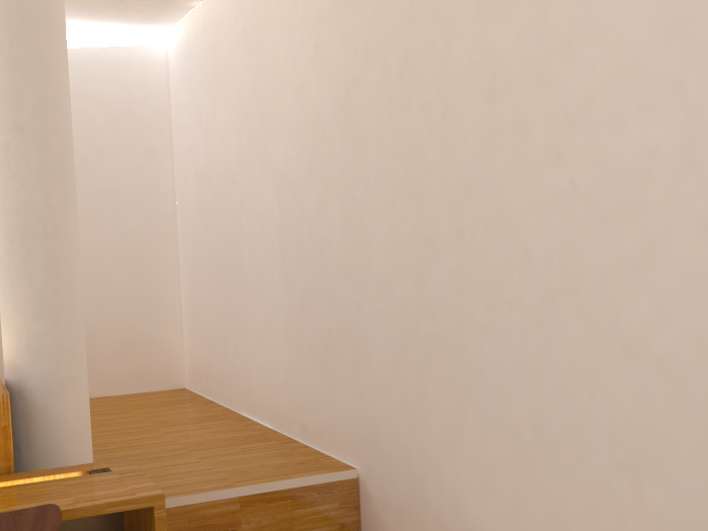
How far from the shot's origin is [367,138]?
4.61 m

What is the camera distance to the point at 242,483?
4.66 meters

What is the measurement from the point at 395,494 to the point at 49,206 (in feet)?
7.59

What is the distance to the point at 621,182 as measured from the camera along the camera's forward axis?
295cm

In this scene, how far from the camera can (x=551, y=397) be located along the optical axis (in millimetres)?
3328

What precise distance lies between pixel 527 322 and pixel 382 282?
1.21 metres

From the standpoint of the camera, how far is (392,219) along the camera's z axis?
14.4 ft

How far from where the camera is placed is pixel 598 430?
10.2 ft

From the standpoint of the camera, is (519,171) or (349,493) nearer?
(519,171)

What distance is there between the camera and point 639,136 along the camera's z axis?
9.42 ft

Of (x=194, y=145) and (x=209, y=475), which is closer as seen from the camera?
(x=209, y=475)

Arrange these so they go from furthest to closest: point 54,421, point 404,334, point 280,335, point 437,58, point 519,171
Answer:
point 280,335 → point 54,421 → point 404,334 → point 437,58 → point 519,171

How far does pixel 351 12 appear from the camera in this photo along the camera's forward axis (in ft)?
15.4

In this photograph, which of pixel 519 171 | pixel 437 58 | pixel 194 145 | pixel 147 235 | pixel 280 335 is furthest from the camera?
pixel 147 235

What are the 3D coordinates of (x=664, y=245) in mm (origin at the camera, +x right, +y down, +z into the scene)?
(957, -61, 2791)

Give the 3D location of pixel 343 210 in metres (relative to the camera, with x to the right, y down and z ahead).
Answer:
(-0.06, -0.30, 4.90)

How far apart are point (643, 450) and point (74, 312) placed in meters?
3.05

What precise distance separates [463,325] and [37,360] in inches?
88.4

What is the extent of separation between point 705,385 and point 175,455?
3.55 meters

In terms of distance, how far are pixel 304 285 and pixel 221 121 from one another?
6.36 ft

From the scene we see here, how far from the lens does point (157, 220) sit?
8103 mm

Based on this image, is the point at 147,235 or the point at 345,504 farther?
the point at 147,235

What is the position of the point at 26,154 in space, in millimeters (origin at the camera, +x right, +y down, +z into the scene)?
(-1672, -569, 4586)
